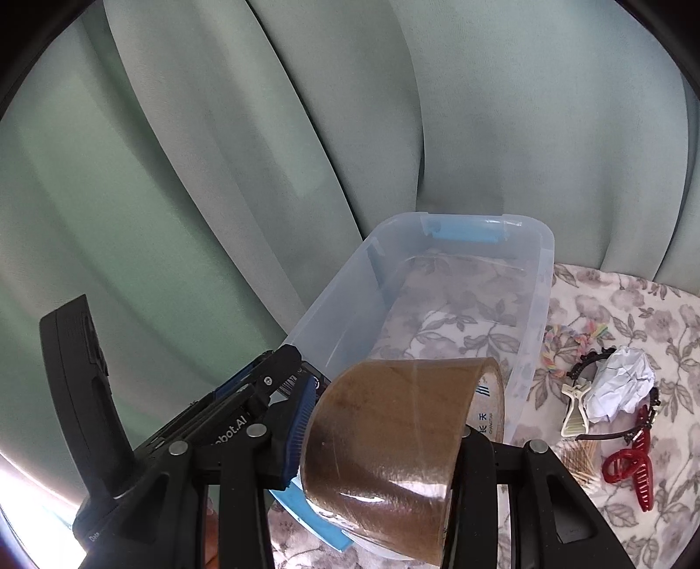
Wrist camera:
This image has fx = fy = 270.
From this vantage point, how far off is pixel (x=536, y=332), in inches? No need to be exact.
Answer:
6
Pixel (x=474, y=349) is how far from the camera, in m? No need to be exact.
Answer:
0.33
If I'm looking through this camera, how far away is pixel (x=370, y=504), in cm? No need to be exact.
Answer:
6
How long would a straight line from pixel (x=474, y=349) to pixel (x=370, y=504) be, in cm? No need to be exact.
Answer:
31
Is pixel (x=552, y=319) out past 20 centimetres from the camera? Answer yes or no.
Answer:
yes
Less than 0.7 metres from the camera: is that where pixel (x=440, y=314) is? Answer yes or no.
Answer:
yes
